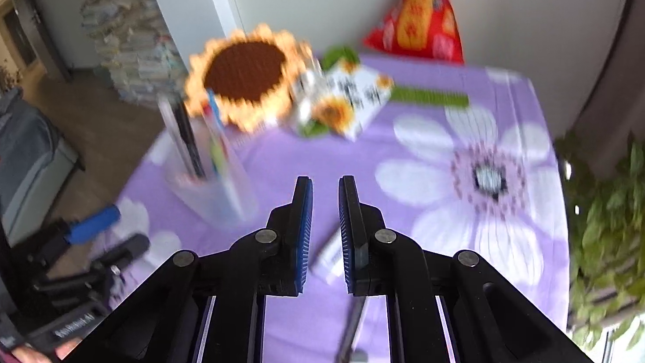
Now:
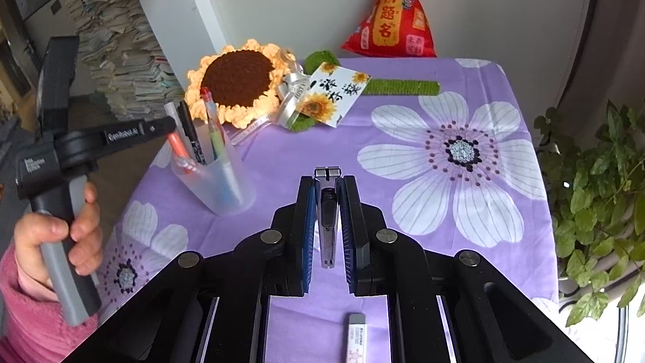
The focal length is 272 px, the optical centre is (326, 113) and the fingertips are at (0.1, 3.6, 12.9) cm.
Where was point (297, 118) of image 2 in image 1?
[312, 125]
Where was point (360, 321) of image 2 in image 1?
[362, 360]
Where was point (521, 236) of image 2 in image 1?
[539, 277]
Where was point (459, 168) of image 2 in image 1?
[485, 197]
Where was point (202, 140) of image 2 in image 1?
[200, 146]
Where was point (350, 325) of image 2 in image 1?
out of view
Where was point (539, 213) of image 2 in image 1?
[559, 254]
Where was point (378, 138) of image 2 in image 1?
[400, 156]
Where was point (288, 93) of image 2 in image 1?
[303, 94]
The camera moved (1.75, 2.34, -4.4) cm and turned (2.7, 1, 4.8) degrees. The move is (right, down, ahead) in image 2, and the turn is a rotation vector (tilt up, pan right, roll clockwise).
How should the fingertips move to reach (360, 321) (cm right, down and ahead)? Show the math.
In image 1: (362, 360)
Lens distortion: too large to triangulate
Depth ≈ 19.0 cm
Right of the camera ≈ 3.0 cm
Down from the camera ≈ 18.6 cm
From the fingertips = (right, down, depth) - fingertips = (3.0, 18.6, 19.0) - (0.1, 3.6, 12.9) = (2.9, 15.0, 6.1) cm
Would closing now pinch that exact spot? no
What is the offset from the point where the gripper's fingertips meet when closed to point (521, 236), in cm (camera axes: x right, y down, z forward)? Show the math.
In image 1: (539, 277)
Lens distortion: too large to triangulate
Depth ≈ 21.2 cm
Right of the camera ≈ 20.7 cm
Down from the camera ≈ 13.0 cm
From the fingertips = (right, down, depth) - fingertips = (20.7, 13.0, 21.2) - (0.1, 3.6, 12.9) = (20.6, 9.4, 8.3) cm
Would closing now pinch that exact spot? no
